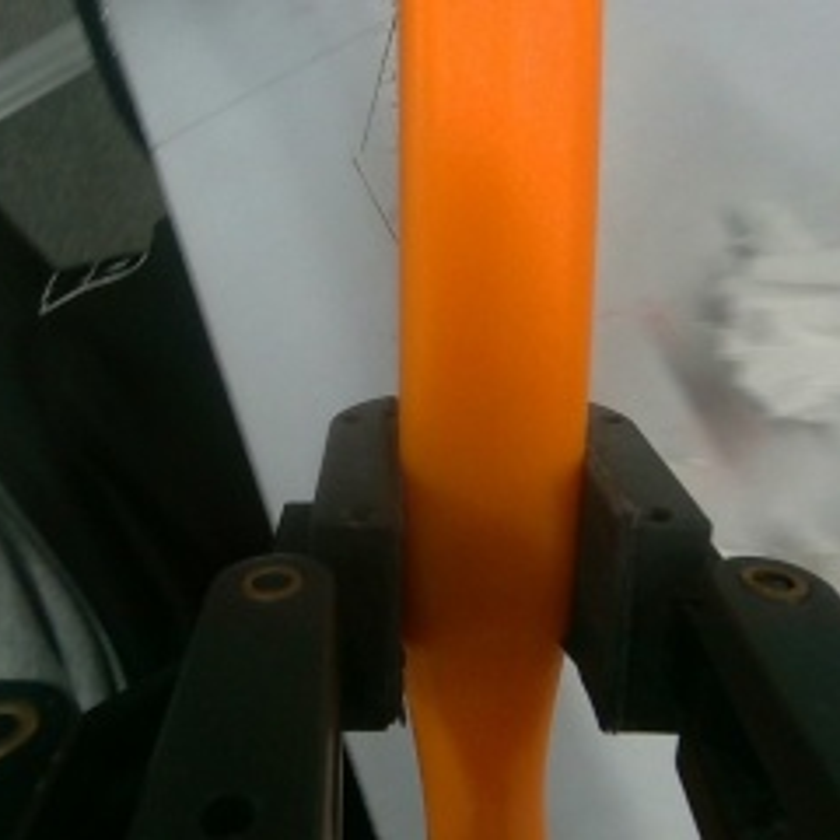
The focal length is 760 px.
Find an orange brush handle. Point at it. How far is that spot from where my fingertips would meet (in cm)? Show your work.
Where the fingertips would meet: at (468, 463), depth ≈ 11.2 cm
Orange brush handle: at (498, 61), depth ≈ 7.8 cm
Ahead = object depth - fingertip depth = 7.8 - 11.2 = -3.4 cm
Right of the fingertips ≈ 0.0 cm
Down from the fingertips ≈ -4.3 cm
Straight-line distance = √(ahead² + right² + down²) = √((-3.4)² + 0.0² + (-4.3)²) = 5.5 cm
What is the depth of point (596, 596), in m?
0.083
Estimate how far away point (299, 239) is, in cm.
21.3
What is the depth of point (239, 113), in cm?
22.7
